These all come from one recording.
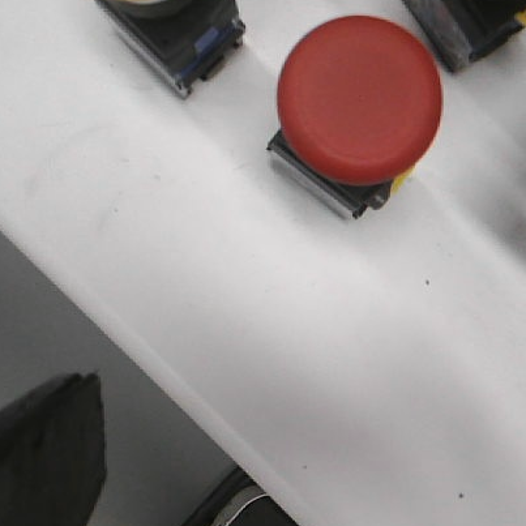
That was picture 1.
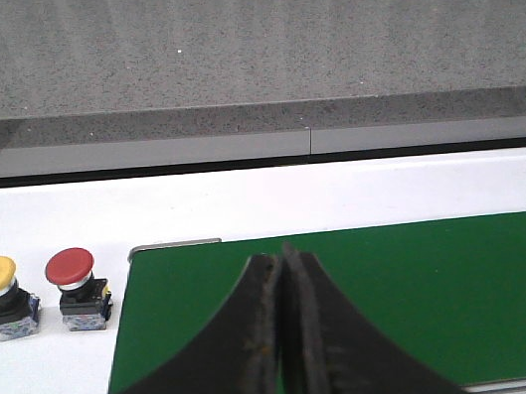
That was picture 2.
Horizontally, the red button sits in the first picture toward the right.
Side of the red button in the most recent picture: left.
